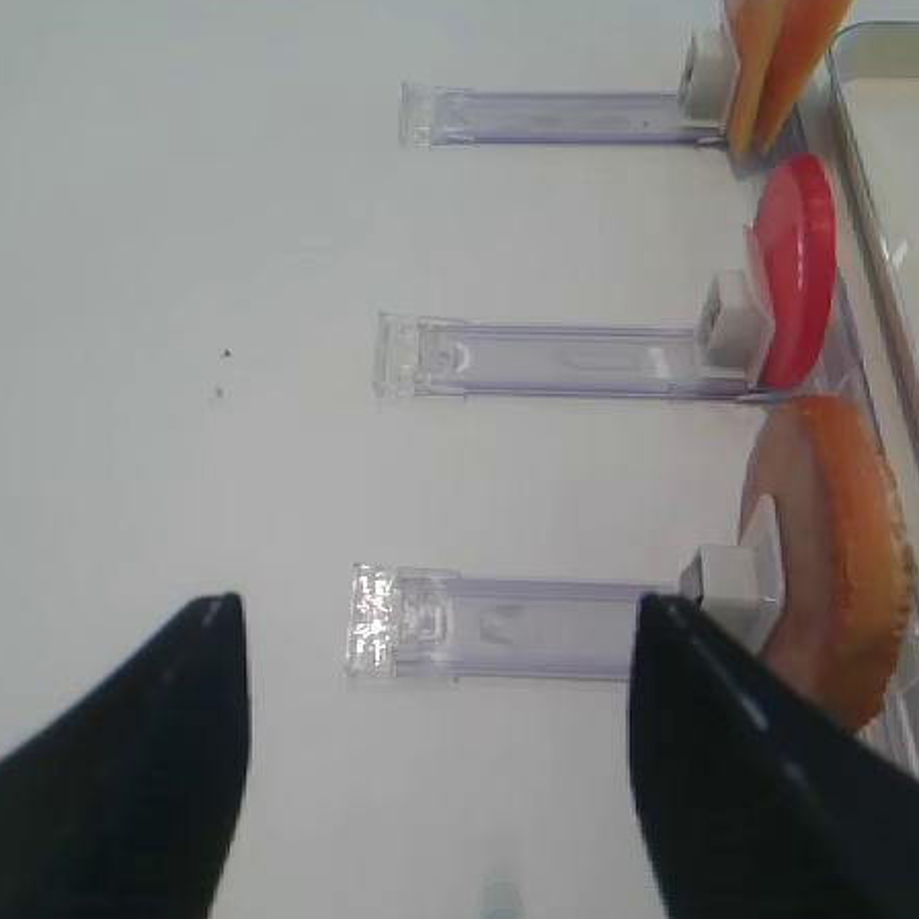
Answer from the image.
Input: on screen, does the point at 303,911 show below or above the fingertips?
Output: In the photo, the point at 303,911 is below the fingertips.
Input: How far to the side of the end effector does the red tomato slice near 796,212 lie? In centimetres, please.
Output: I'd say 12 centimetres right.
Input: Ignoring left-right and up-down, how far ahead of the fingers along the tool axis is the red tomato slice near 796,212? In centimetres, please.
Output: 23 centimetres more.
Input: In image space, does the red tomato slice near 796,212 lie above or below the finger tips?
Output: In the picture, the red tomato slice near 796,212 is above the finger tips.
